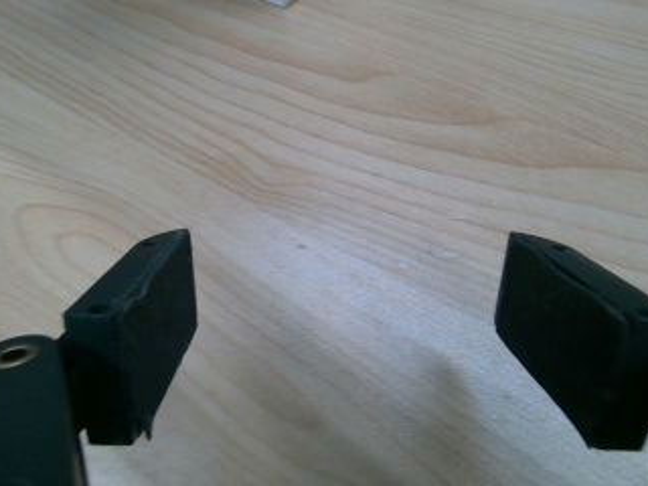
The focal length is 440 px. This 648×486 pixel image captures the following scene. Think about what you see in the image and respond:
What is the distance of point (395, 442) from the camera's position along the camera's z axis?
109 mm

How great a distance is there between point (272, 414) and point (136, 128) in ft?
0.401

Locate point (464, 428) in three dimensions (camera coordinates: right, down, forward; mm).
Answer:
(35, 46, 111)

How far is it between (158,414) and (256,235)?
2.34 inches

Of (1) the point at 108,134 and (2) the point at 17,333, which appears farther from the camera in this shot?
(1) the point at 108,134

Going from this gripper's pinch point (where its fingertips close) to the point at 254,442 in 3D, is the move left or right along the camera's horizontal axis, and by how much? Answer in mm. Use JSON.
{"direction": "left", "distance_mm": 22}

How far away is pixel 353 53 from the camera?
192 millimetres

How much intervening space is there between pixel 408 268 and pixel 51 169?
135 mm

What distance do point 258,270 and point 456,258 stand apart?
0.201 feet

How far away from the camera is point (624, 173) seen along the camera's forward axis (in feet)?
0.506

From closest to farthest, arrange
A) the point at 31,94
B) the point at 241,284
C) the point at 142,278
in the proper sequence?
the point at 142,278
the point at 241,284
the point at 31,94

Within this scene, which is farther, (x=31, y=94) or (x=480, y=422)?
(x=31, y=94)

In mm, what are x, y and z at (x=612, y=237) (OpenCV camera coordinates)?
(90, -2, 140)

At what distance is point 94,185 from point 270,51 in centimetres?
9.6

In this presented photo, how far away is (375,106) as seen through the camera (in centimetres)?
17.4

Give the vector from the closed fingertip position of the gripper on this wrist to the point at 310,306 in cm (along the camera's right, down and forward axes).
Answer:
(-0.9, 1.2, 1.6)

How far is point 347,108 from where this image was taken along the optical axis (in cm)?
17.4

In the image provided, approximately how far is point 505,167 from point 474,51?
0.066 m

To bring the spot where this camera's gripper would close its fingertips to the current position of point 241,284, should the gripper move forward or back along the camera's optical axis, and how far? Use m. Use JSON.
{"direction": "forward", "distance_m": 0.021}

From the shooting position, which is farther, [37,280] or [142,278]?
[37,280]

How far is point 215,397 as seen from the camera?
0.115m

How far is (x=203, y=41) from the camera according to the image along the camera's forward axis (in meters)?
0.200

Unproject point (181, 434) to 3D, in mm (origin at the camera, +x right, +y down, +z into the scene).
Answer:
(-36, 49, 111)

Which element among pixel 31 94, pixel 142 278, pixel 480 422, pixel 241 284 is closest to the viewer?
pixel 142 278

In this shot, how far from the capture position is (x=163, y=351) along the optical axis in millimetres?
77

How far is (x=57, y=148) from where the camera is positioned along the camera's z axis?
0.166 metres

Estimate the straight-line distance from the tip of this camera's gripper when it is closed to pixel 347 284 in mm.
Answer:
21
